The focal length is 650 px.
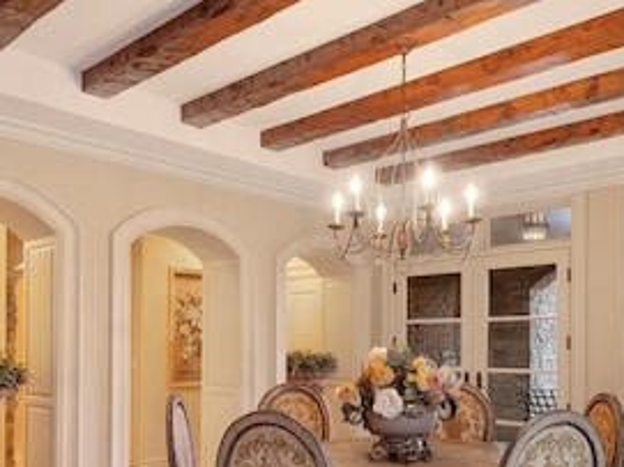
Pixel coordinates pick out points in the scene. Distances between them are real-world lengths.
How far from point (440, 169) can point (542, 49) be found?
6.50 ft

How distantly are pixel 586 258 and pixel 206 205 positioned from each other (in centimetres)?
281

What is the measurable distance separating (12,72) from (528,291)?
3756 millimetres

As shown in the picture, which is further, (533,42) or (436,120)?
(436,120)

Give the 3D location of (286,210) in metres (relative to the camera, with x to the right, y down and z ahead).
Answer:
(-0.18, -0.15, 5.43)

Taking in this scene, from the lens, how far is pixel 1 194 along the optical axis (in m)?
3.94

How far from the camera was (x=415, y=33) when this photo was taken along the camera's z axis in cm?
293

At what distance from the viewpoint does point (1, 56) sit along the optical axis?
11.9ft

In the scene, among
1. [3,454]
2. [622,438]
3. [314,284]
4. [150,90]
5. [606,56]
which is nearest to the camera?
[622,438]

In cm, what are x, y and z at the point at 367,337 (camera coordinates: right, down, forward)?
(53, 97, 594)

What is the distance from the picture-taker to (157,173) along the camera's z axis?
466 centimetres

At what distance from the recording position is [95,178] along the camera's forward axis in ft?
14.3

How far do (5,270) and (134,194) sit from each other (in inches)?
66.0

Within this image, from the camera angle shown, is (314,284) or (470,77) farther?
(314,284)

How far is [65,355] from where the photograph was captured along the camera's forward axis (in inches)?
162

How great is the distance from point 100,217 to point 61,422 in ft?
4.23

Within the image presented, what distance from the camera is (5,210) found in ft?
13.7

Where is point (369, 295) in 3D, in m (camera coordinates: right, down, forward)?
(0.56, 0.60, 6.05)

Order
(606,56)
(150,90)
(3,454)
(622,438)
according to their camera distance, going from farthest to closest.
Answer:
1. (3,454)
2. (150,90)
3. (606,56)
4. (622,438)

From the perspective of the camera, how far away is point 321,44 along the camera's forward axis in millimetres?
3292

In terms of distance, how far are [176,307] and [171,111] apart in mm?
2623

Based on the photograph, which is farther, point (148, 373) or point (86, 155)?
point (148, 373)
